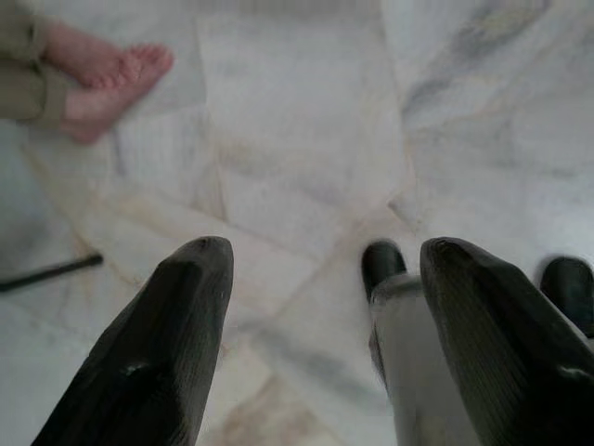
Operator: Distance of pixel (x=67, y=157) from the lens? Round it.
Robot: 80 cm
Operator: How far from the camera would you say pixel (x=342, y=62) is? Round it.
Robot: 65 cm
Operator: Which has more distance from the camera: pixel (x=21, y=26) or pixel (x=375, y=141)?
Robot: pixel (x=375, y=141)
